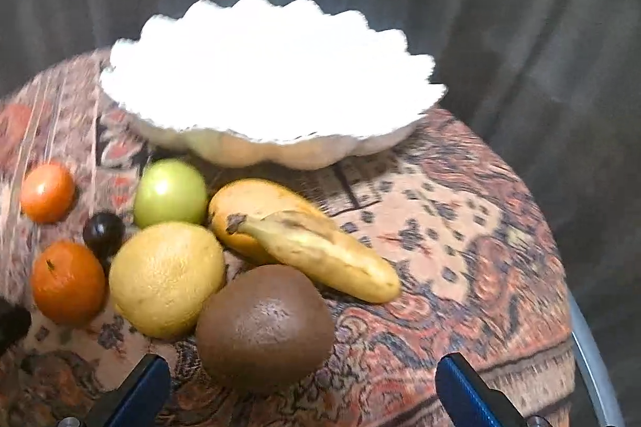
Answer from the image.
From the camera's view, which way should the banana not be slid if it is meant to get closer to the yellow fruit at pixel [165, 272] sideways: left or right? right
If a cursor moved straight across the picture from left to right, would it pass the yellow fruit at pixel [165, 272] before the banana? yes
With pixel rows counted downward from the top edge, which has the larger row number, the kiwi or the banana? the kiwi
